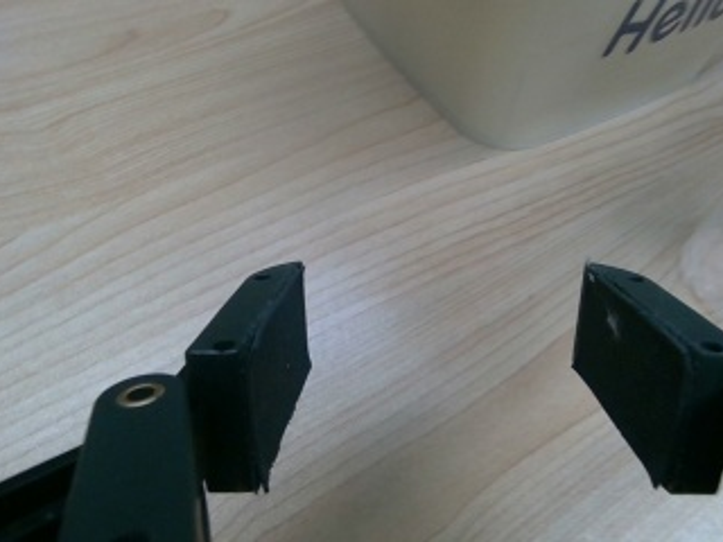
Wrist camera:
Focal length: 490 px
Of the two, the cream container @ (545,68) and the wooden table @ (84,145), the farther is the wooden table.
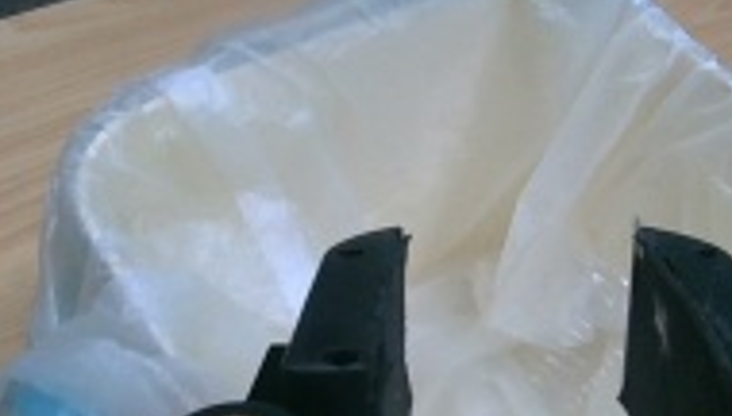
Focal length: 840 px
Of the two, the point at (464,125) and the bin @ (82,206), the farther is the point at (464,125).
